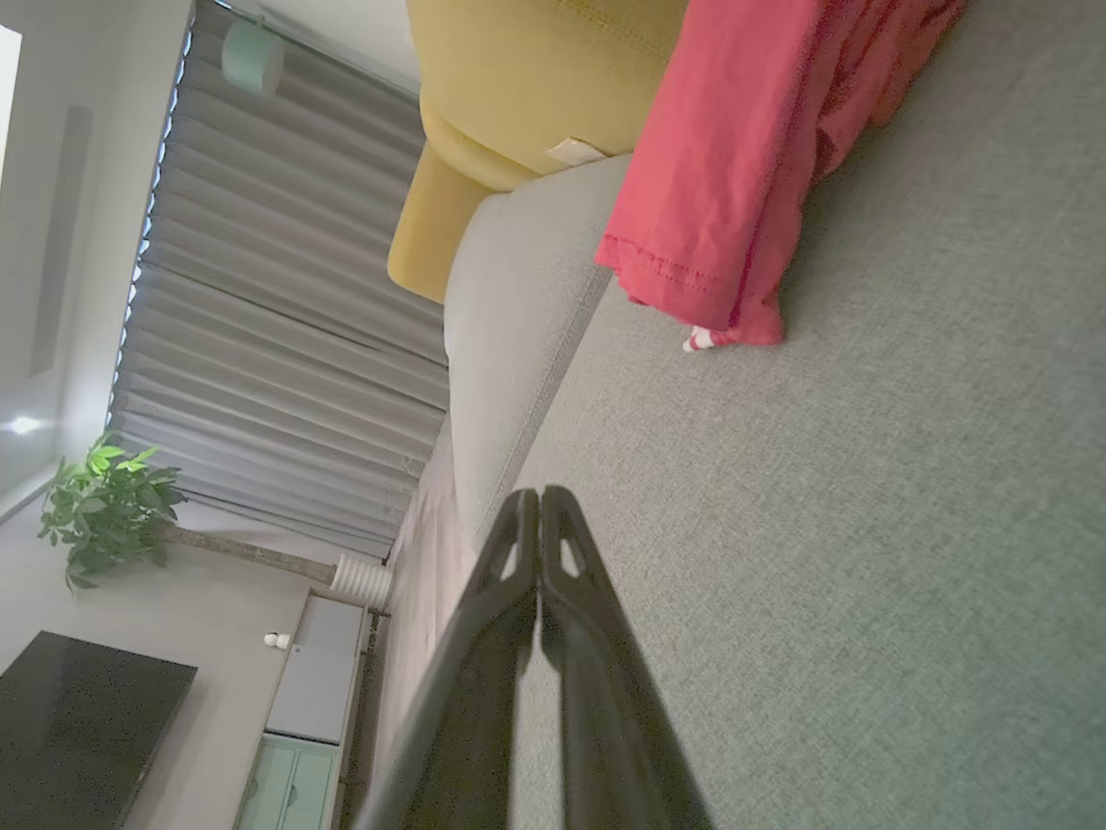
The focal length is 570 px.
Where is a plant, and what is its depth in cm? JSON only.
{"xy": [101, 508], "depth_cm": 300.8}
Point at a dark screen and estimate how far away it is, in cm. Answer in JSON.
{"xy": [44, 739], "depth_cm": 211.6}
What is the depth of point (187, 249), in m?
3.454
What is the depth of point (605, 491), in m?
0.292
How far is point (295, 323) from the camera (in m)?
3.712
